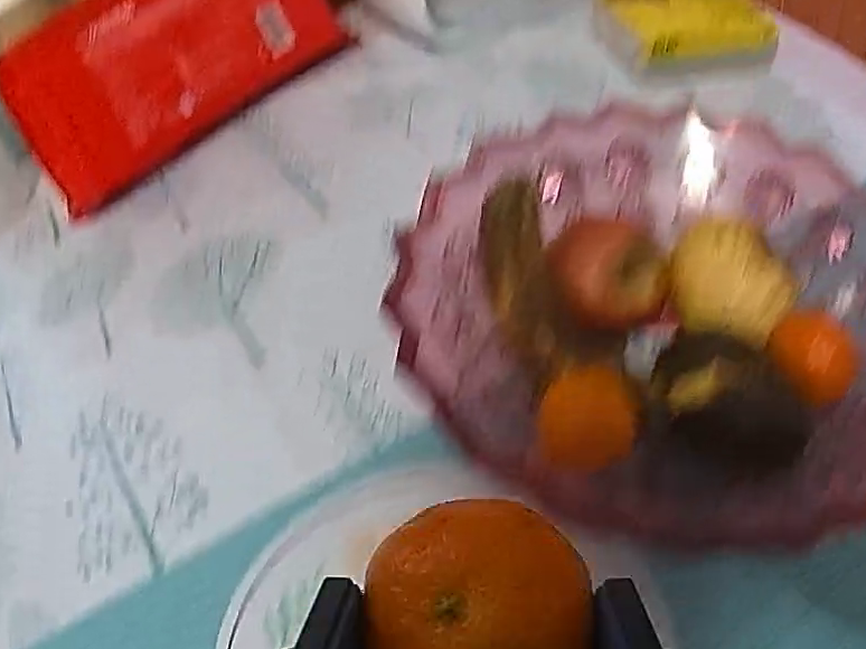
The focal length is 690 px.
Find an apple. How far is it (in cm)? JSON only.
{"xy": [611, 274], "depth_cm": 31.7}
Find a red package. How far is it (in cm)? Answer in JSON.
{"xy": [194, 33], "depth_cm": 44.9}
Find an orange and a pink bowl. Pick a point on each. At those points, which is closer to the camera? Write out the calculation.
Orange: pixel (480, 618), depth ≈ 10.8 cm
Pink bowl: pixel (660, 169), depth ≈ 37.6 cm
Depths: 10.8 < 37.6
Closer: orange
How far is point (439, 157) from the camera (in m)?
0.464
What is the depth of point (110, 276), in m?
0.437
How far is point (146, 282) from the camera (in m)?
0.429
